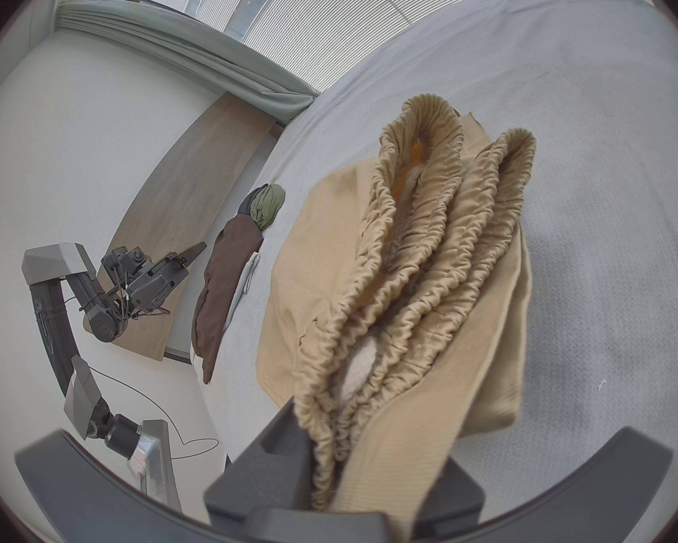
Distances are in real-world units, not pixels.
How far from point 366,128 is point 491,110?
0.19m

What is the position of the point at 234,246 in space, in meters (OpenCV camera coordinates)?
(-0.256, -0.061, 0.468)

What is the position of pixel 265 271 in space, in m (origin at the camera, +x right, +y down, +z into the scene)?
(-0.129, 0.001, 0.349)

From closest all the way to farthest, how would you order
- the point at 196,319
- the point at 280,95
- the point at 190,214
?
the point at 196,319 → the point at 190,214 → the point at 280,95

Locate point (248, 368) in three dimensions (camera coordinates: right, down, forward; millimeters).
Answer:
(-128, 136, 259)

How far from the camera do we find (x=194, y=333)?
1.592 ft

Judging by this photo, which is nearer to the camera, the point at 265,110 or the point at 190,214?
the point at 190,214

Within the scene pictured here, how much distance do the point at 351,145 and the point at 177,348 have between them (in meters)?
1.01

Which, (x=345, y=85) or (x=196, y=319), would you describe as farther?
(x=345, y=85)

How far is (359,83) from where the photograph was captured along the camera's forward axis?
45.3cm

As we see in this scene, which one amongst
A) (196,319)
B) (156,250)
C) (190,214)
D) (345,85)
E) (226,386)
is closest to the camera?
(226,386)

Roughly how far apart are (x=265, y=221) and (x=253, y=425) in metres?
0.40

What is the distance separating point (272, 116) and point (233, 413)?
58.45 inches

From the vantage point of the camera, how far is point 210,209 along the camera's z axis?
2.863ft

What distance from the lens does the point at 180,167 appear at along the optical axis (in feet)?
2.58

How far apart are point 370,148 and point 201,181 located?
38.98 inches

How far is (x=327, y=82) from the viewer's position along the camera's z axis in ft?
3.05

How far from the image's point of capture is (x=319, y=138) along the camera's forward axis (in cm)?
43.7

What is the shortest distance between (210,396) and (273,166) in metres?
0.77

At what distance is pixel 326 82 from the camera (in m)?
0.93

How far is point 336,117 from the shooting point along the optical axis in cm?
42.7

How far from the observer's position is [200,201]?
0.84m

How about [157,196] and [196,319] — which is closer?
[196,319]
